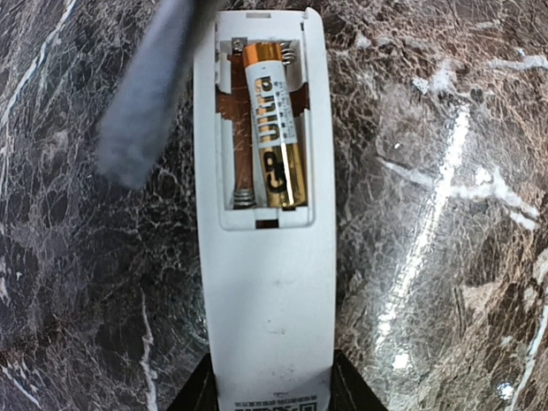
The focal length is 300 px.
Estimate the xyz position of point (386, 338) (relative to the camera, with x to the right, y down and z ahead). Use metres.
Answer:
(0.040, 0.047, 0.096)

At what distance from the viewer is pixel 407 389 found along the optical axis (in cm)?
9.6

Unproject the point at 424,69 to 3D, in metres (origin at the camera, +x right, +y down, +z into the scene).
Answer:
(0.052, -0.047, 0.088)

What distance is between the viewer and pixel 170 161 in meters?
0.099

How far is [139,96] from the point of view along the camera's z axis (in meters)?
0.098

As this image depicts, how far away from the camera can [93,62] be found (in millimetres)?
99

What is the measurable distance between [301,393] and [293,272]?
1.54 inches

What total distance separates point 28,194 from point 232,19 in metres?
0.115

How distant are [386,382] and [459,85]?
4.39 inches

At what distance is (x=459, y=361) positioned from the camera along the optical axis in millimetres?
94

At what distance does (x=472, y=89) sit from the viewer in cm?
8.7

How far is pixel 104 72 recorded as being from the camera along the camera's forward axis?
9.9 centimetres

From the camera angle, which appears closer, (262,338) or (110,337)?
(262,338)

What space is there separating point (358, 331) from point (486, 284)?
5.2 centimetres

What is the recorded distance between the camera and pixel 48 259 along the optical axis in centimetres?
10.7

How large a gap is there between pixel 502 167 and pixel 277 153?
8.3 centimetres

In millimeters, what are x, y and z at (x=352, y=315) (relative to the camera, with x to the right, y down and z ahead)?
(27, 38, 96)

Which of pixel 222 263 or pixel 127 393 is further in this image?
pixel 127 393

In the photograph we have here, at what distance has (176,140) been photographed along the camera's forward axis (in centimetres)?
9.8

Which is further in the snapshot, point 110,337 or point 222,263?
point 110,337

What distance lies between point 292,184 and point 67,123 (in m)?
0.098
